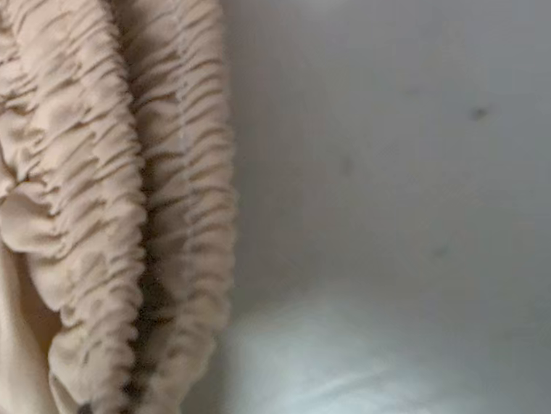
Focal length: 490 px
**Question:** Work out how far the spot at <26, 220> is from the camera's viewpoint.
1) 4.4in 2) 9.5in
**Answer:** 1

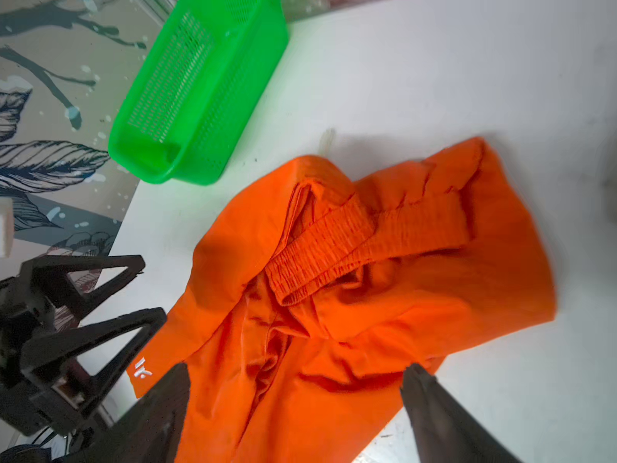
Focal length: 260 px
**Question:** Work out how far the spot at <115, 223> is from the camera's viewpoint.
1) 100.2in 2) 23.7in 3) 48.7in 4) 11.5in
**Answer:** 2

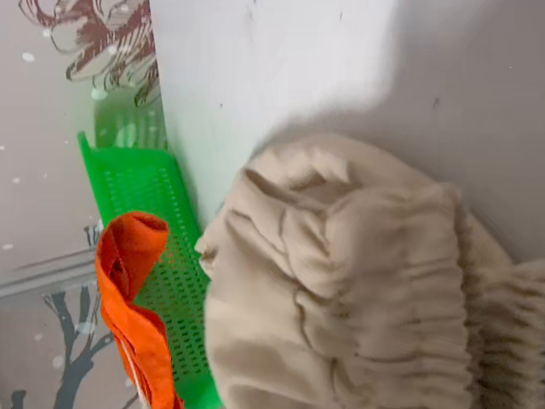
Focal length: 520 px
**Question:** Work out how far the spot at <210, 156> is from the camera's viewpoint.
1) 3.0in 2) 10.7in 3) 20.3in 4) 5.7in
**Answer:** 3

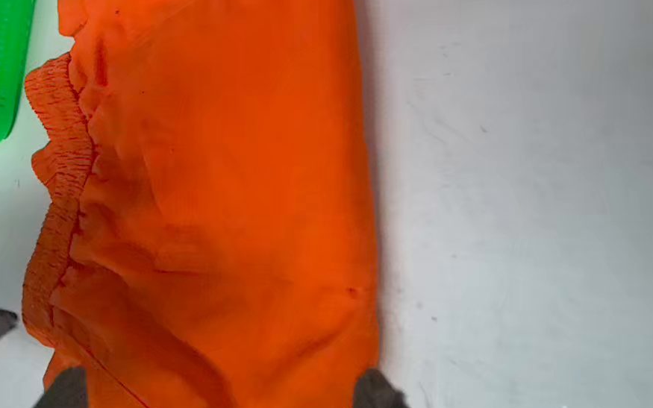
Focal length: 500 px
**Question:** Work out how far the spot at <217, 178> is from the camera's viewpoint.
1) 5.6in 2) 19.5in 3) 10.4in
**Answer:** 3

